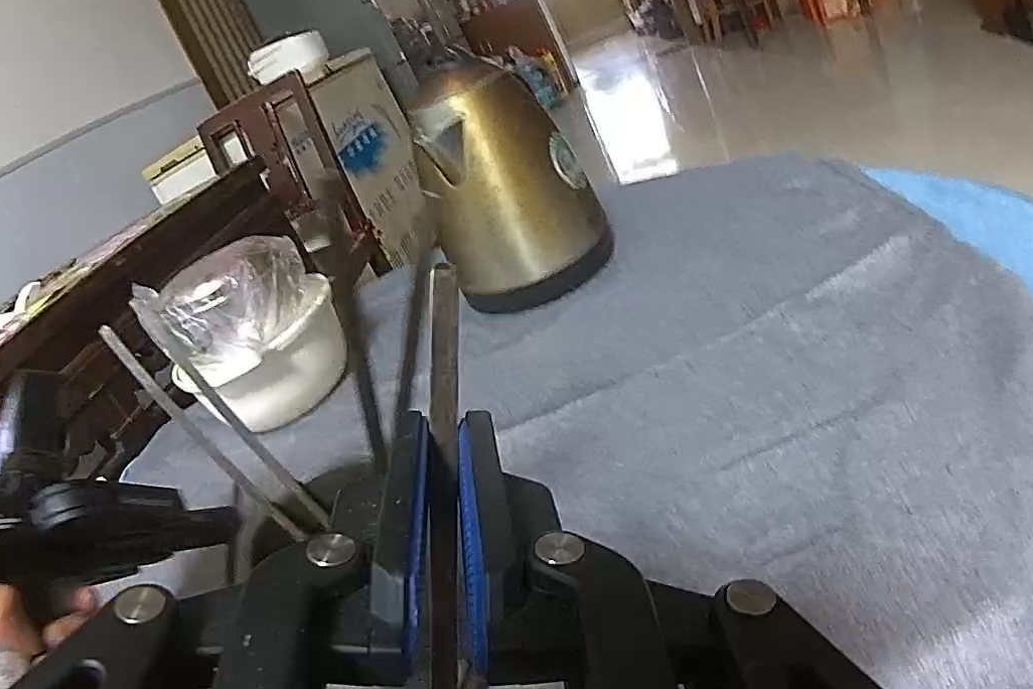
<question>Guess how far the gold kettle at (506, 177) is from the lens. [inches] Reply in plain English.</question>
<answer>The camera is separated from the gold kettle at (506, 177) by 20.8 inches.</answer>
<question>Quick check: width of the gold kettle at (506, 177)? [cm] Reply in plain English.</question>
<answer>The gold kettle at (506, 177) is approximately 13.2 centimeters in width.</answer>
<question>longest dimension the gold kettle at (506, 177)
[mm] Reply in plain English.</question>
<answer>The longest visible dimension of the gold kettle at (506, 177) is 239 millimeters.</answer>
